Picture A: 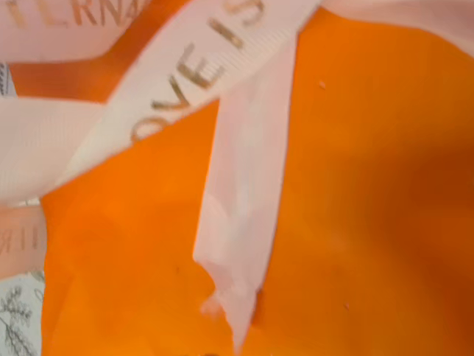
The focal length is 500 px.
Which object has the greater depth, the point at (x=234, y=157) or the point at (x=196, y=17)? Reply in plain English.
Of the point at (x=234, y=157) and the point at (x=196, y=17), the camera is farther from the point at (x=234, y=157).
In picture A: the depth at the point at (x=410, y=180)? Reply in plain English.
The depth of the point at (x=410, y=180) is 11.7 cm.
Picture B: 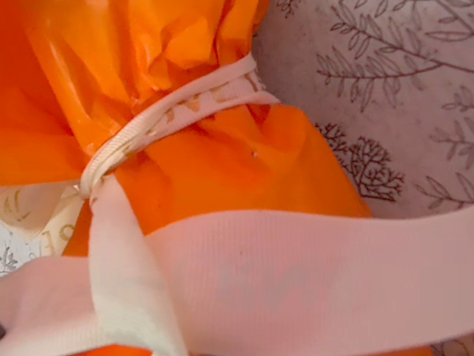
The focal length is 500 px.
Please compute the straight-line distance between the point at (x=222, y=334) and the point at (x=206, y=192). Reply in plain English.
As the crow flies, the point at (x=222, y=334) to the point at (x=206, y=192) is 2.7 cm.
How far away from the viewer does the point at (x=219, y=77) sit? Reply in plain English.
The range from the camera to the point at (x=219, y=77) is 12.4 cm.
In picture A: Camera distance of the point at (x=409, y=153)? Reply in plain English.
The point at (x=409, y=153) has a depth from the camera of 11.6 cm.
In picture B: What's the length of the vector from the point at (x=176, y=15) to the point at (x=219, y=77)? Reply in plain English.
A string stretched from the point at (x=176, y=15) to the point at (x=219, y=77) would measure 1.9 cm.
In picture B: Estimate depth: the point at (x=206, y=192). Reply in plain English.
The point at (x=206, y=192) is at a depth of 10.7 cm.
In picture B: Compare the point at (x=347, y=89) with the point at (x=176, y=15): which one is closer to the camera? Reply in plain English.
When the point at (x=347, y=89) and the point at (x=176, y=15) are compared by distance to the camera, the closer is the point at (x=176, y=15).
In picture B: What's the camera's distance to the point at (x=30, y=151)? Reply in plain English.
Along the camera's viewing axis, the point at (x=30, y=151) is 12.6 cm out.
